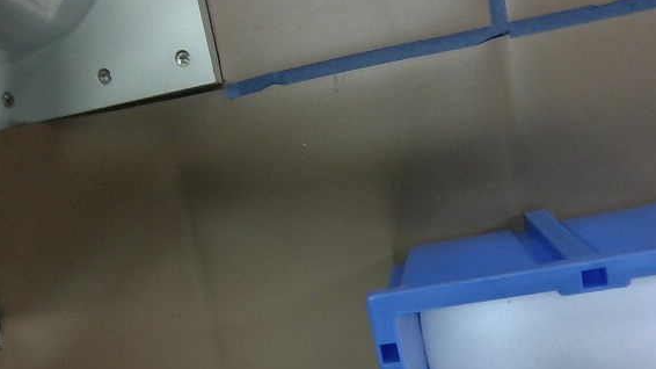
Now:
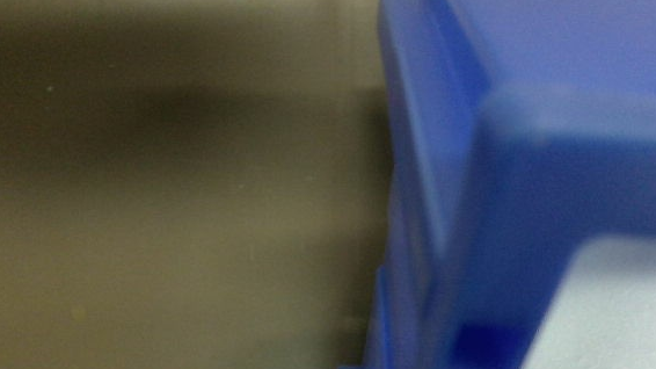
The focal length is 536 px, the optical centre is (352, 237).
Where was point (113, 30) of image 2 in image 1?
[343, 100]
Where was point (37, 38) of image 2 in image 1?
[296, 114]
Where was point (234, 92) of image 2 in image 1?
[429, 130]
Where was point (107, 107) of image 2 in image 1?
[341, 153]
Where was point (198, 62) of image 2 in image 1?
[402, 112]
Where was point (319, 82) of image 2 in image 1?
[491, 114]
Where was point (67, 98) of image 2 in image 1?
[316, 150]
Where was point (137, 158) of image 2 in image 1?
[363, 186]
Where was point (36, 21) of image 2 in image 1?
[295, 102]
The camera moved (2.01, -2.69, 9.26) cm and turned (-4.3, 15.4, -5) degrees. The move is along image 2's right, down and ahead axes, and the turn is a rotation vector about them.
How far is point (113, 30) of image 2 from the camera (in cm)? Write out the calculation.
In image 1: (343, 100)
Lens distortion: small
Without the rotation = (343, 100) rotated by (4.3, -15.4, 5) degrees = (208, 43)
Shift in x = 208 - 113 = 95 px
Pixels from centre = 208 - 352 = -144 px
Depth = (focal length · move right - pixels from centre · move ahead) / shift = (536 · 2.01 - (-144) · 9.26) / 95 = (1077.36 - (-1333.44)) / 95 = 2410.8 / 95 = 25.4 cm
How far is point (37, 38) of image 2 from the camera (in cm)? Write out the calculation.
In image 1: (296, 114)
Lens distortion: small
Without the rotation = (296, 114) rotated by (4.3, -15.4, 5) degrees = (154, 49)
Shift in x = 154 - 37 = 117 px
Pixels from centre = 154 - 352 = -198 px
Depth = (focal length · move right - pixels from centre · move ahead) / shift = (536 · 2.01 - (-198) · 9.26) / 117 = (1077.36 - (-1833.48)) / 117 = 2910.84 / 117 = 24.9 cm
